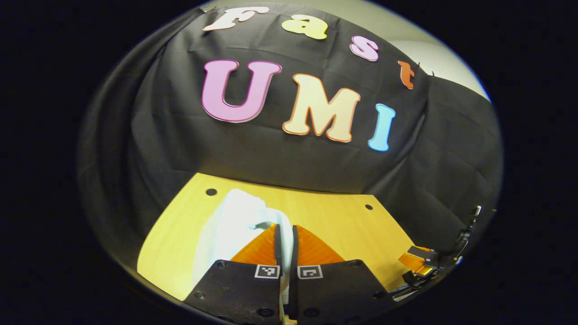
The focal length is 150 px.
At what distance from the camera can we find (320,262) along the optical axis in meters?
0.074

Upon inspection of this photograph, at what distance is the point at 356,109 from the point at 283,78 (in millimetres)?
357

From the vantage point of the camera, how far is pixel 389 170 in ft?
2.509

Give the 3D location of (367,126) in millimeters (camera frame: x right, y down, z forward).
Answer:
(388, -224, 614)

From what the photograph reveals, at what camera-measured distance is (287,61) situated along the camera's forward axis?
16.95 inches

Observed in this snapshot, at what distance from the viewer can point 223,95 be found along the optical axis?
18.00 inches

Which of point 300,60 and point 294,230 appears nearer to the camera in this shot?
point 294,230

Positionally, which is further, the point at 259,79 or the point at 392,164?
the point at 392,164

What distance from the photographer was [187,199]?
1.497ft

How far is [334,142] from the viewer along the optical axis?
2.059 feet

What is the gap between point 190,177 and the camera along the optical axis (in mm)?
625

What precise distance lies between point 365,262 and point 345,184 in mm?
492

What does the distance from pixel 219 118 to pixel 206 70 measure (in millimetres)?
251

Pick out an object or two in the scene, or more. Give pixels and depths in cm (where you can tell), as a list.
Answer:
- counter (329, 216): 56.8 cm
- lid handle (282, 222)

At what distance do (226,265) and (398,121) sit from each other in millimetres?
957

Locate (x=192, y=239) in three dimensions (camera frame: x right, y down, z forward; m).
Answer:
(-0.292, 0.253, 0.310)

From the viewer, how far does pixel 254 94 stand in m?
0.465

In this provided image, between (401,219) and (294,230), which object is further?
(401,219)
